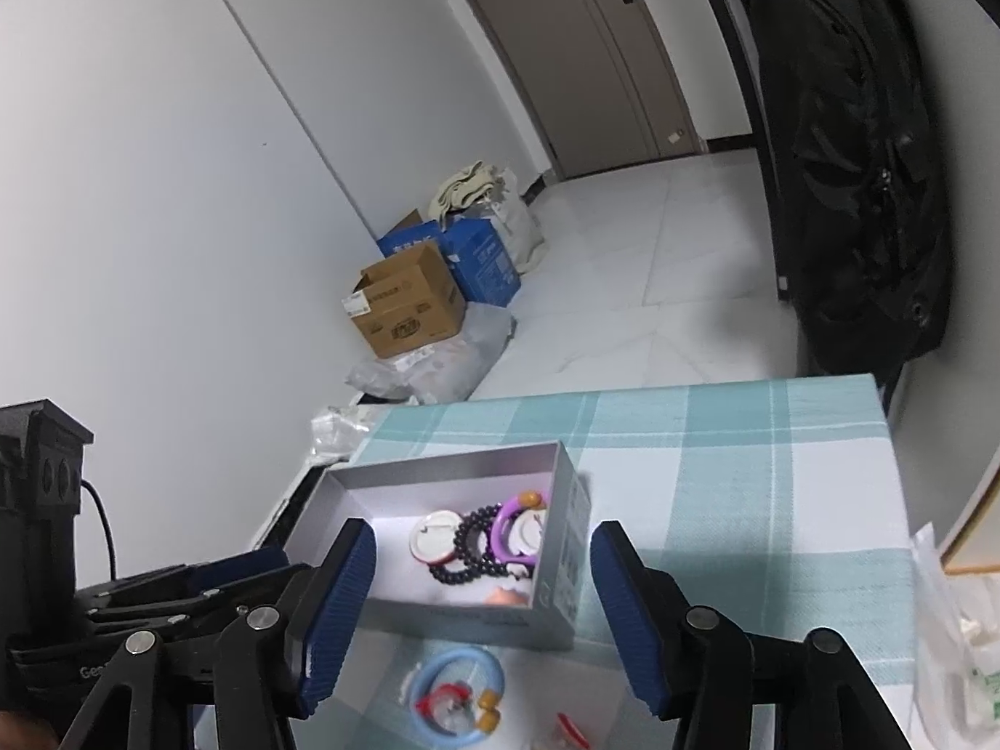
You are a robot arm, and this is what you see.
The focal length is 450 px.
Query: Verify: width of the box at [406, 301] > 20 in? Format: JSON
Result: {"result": false}
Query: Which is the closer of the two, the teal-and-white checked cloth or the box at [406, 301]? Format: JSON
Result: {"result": "teal-and-white checked cloth"}
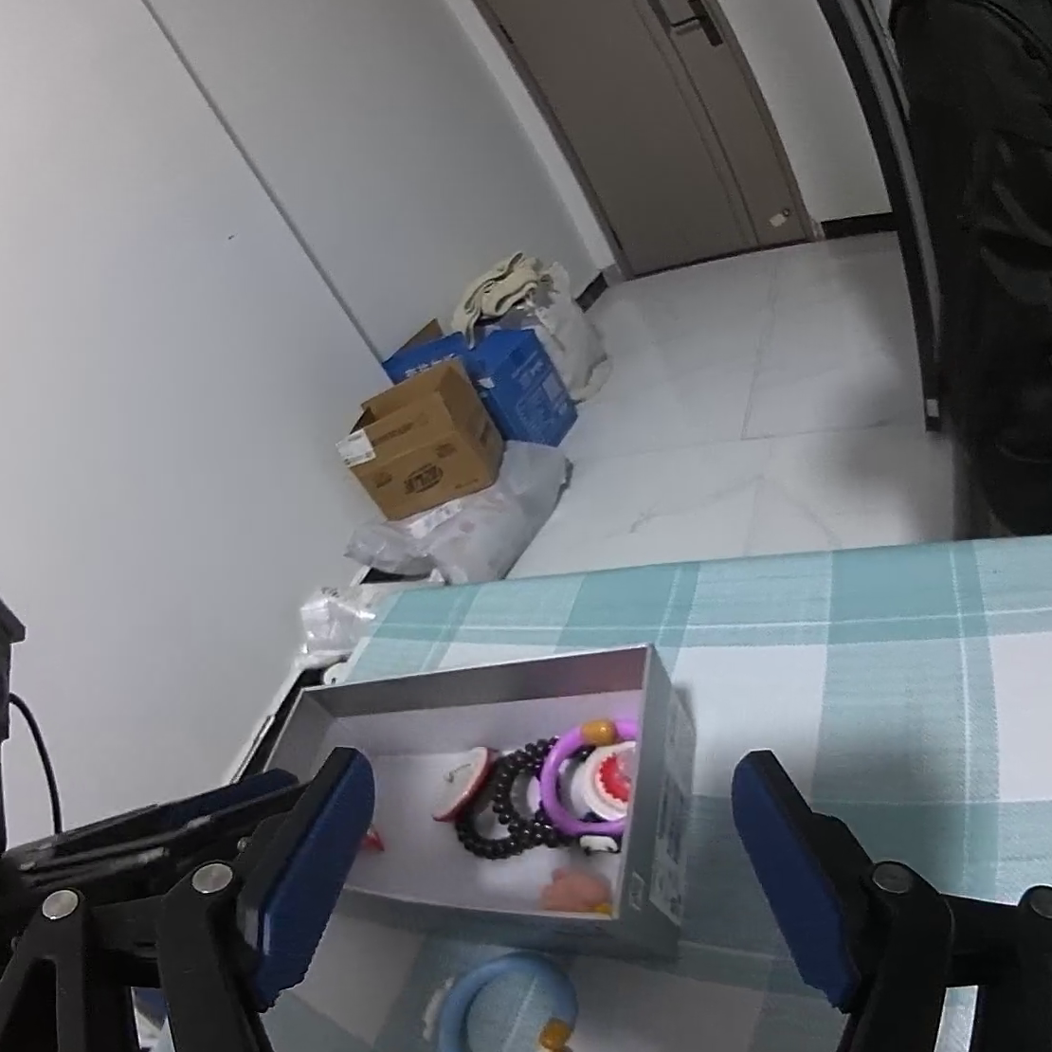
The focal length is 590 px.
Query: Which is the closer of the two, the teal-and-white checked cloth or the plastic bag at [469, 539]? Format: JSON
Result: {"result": "teal-and-white checked cloth"}
